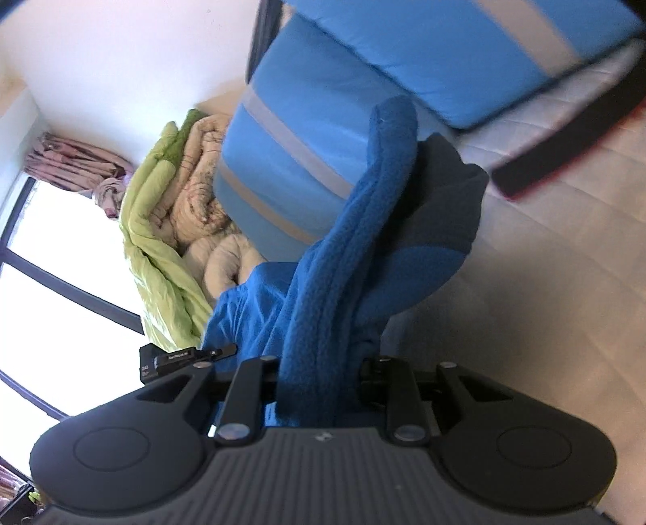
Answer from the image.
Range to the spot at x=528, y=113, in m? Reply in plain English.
I'd say 0.23 m.
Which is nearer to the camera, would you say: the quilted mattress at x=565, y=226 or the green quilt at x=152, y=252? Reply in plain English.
Should be the quilted mattress.
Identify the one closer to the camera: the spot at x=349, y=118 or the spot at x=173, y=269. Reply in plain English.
The spot at x=349, y=118 is closer to the camera.
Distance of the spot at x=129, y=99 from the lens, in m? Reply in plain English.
That's 0.89 m.
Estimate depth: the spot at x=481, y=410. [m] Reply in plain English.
That's 0.06 m.
